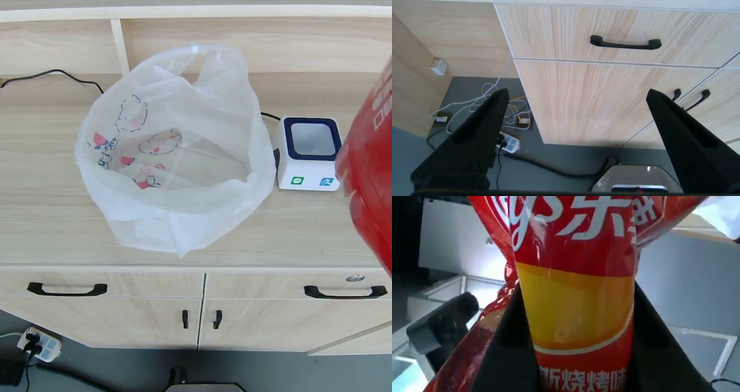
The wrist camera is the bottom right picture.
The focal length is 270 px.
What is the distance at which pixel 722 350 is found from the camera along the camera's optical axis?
1713 millimetres

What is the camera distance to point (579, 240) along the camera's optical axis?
62mm

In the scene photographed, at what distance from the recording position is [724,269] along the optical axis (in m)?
1.878

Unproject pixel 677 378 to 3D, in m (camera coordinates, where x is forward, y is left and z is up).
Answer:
(0.071, -0.029, -0.022)

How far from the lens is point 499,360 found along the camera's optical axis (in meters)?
0.073

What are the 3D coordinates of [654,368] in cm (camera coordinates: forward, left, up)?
(7.3, -2.4, -2.0)

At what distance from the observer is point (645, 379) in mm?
70

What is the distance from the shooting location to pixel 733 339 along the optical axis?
1.669 meters

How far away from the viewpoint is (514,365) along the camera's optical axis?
7.2 centimetres

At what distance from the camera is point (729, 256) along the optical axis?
1840 millimetres

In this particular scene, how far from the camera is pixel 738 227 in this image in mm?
263
